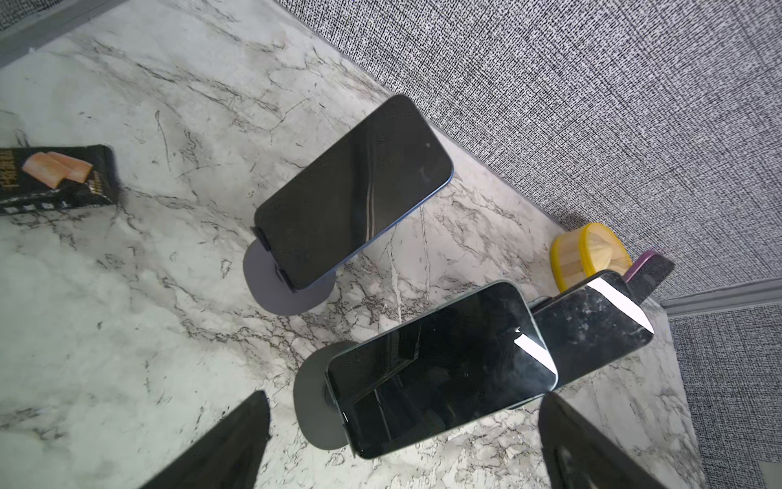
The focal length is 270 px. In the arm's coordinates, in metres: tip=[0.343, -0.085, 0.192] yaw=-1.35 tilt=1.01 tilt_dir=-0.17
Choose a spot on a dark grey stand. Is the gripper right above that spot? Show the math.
Dark grey stand: pixel (283, 301)
Spot straight below the gripper: (294, 392)
Gap right in the image ≈ -0.020 m
Gap up in the image ≈ 0.071 m
Image right, in the arm's axes = (cos(yaw), sin(yaw)) = (cos(-1.35), sin(-1.35)) = (0.219, -0.976)
Image up, in the arm's axes = (-sin(yaw), cos(yaw)) = (0.976, 0.219)
Move = gap right × image right + gap up × image up = -0.020 × (0.219, -0.976) + 0.071 × (0.976, 0.219) = (0.065, 0.035) m
Goal = tip + move = (0.343, -0.085) + (0.065, 0.035) = (0.408, -0.050) m
Length of the move = √(0.065² + 0.035²) = 0.074 m
Lined up (within 0.02 m)? 0.074 ≥ 0.02, so no
